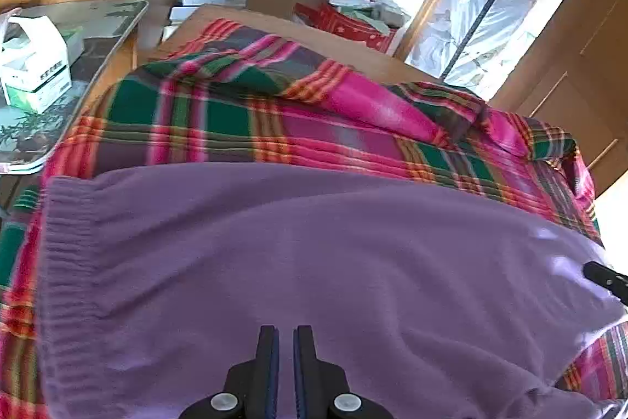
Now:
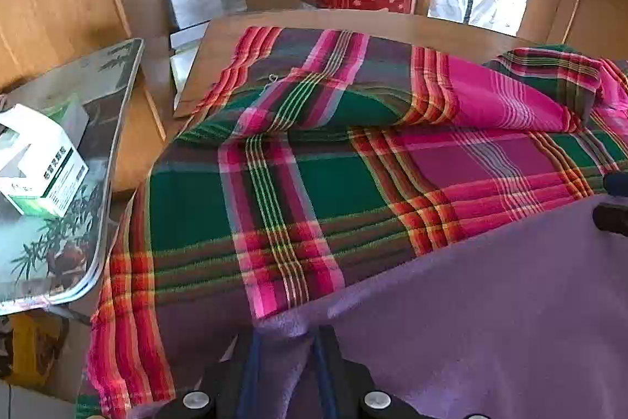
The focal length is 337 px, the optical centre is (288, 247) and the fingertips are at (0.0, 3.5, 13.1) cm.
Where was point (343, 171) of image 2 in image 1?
[234, 113]
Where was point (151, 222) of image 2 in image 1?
[112, 104]
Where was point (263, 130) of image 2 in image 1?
[191, 74]
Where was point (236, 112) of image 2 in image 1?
[182, 61]
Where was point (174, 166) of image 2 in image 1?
[137, 79]
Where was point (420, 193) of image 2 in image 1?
[276, 136]
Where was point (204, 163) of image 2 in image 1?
[153, 84]
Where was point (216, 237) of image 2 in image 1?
[143, 123]
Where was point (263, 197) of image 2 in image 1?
[179, 111]
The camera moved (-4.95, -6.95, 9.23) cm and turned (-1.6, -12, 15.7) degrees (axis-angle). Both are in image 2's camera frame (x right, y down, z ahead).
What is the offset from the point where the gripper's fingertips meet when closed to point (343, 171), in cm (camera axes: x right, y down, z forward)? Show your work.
Match in image 1: (234, 113)
Lens distortion: too large to triangulate
Depth ≈ 17.0 cm
Right of the camera = (x − centre x) × depth / focal length = (343 − 288) × 17.0 / 337 = 2.8 cm
Down from the camera = (y − centre y) × depth / focal length = (171 − 247) × 17.0 / 337 = -3.8 cm
From the fingertips = (right, down, depth) − fingertips = (2.8, -3.8, 17.0) − (0.0, 3.5, 13.1) = (2.8, -7.3, 3.9) cm
Would closing now pinch that exact spot? no
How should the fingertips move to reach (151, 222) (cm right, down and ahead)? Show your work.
Match in image 1: (112, 104)
Lens distortion: too large to triangulate
Depth ≈ 14.2 cm
Right of the camera ≈ -6.1 cm
Down from the camera ≈ -1.1 cm
From the fingertips = (right, down, depth) − fingertips = (-6.1, -1.1, 14.2) − (0.0, 3.5, 13.1) = (-6.1, -4.6, 1.1) cm
Would closing now pinch that exact spot? no
